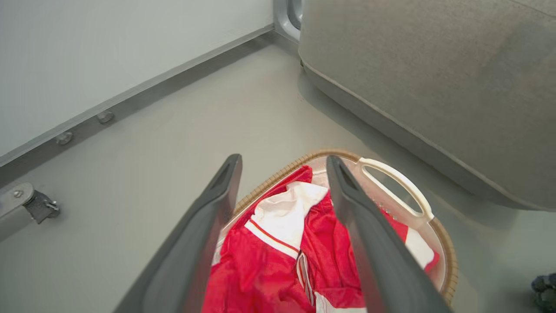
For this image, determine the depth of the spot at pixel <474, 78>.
0.264 metres.
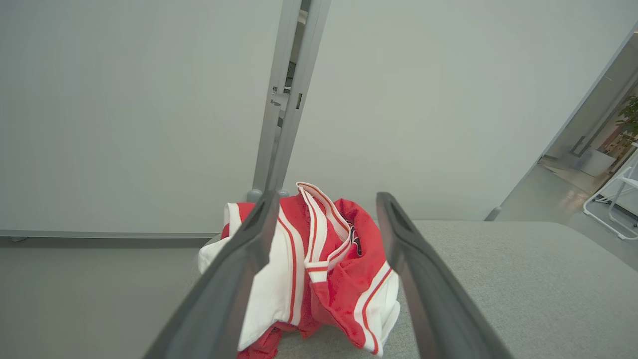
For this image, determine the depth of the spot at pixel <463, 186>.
0.783 metres.
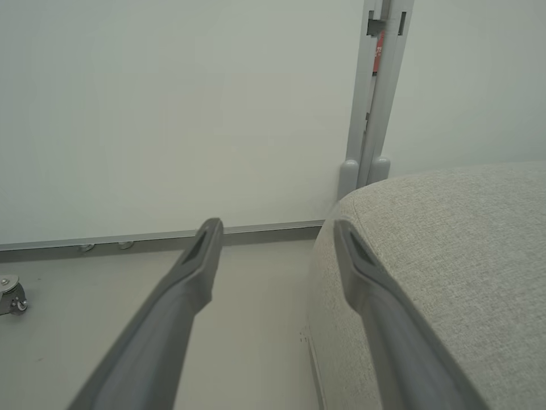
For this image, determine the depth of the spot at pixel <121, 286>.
0.663 metres.
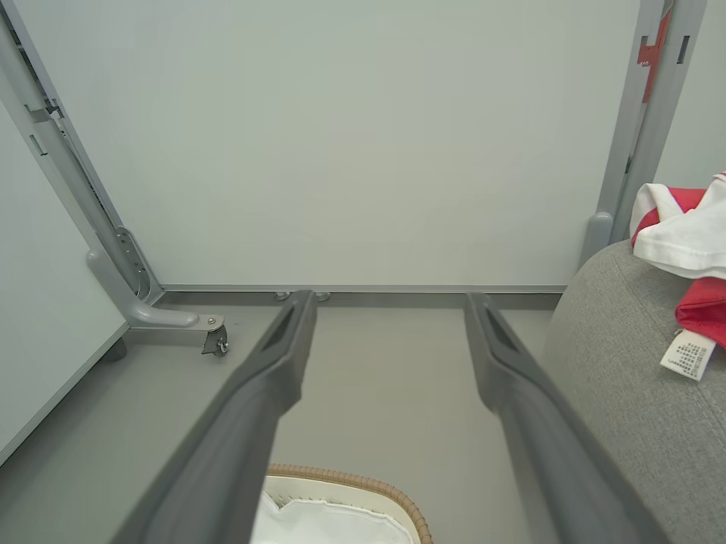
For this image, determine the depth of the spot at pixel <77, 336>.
0.680 metres.
